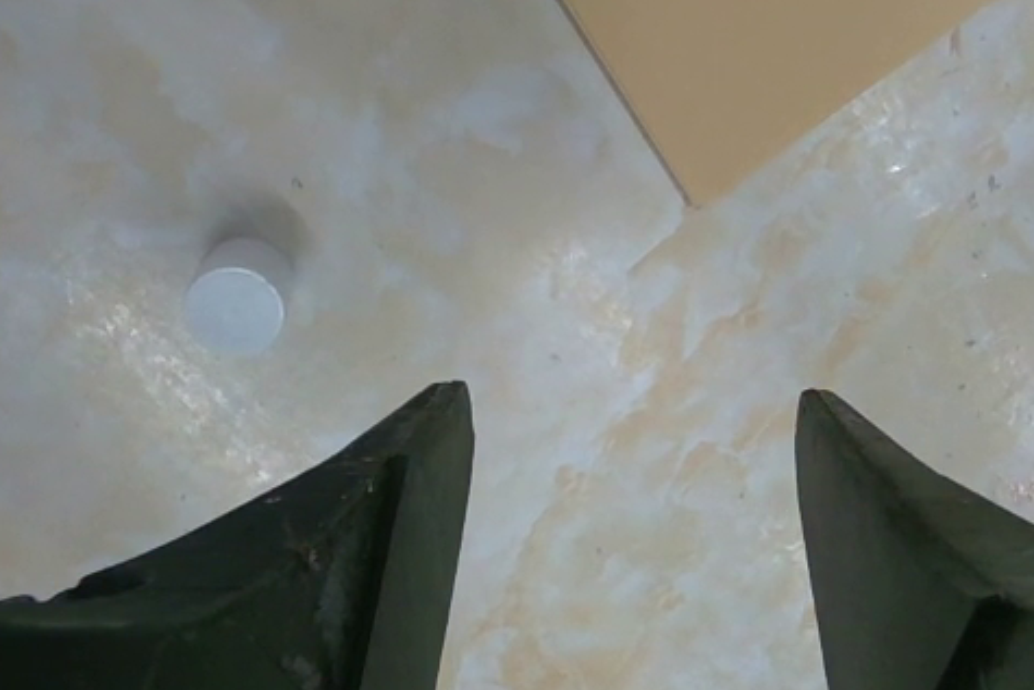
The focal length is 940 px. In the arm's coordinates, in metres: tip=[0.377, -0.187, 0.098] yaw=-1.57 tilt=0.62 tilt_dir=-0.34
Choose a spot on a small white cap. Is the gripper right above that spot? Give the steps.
Small white cap: at (242, 281)
Spot straight below the gripper: (549, 279)
Error right in the picture ≈ -0.066 m
Error up in the picture ≈ 0.010 m
Picture right, in the arm's axes = (cos(yaw), sin(yaw)) = (cos(-1.57), sin(-1.57)) = (0.001, -1.000)
Picture up, in the arm's axes = (-sin(yaw), cos(yaw)) = (1.000, 0.001)
Move = error right × picture right + error up × picture up = -0.066 × (0.001, -1.000) + 0.010 × (1.000, 0.001) = (0.010, 0.066) m
New position = tip + move = (0.377, -0.187) + (0.010, 0.066) = (0.387, -0.121) m
Distance to move = √(0.010² + 0.066²) = 0.067 m
Lined up (within 0.02 m)? 0.067 ≥ 0.02, so no
